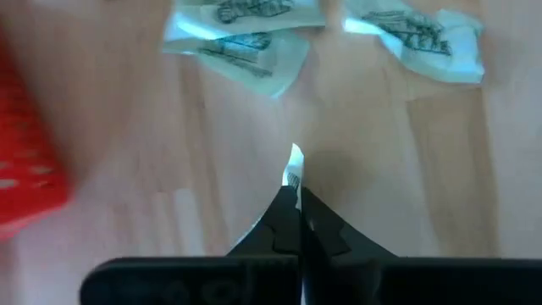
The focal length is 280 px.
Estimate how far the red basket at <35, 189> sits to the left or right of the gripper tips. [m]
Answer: left 0.101
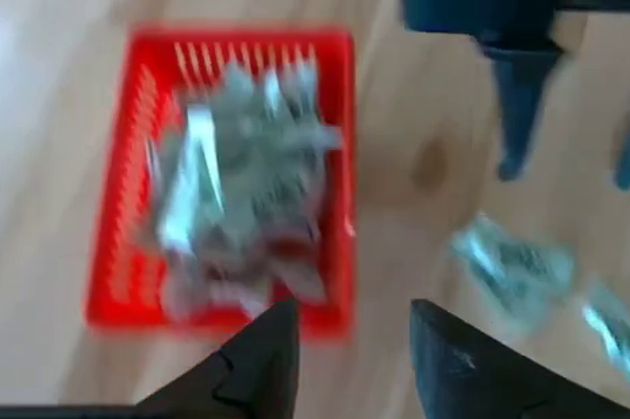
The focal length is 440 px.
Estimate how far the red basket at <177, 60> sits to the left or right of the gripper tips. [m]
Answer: left 0.088
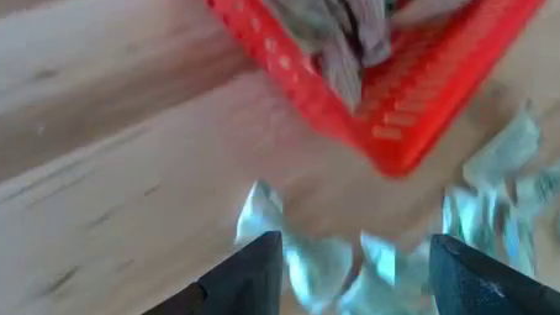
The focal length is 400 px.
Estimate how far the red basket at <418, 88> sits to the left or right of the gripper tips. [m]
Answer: right 0.025
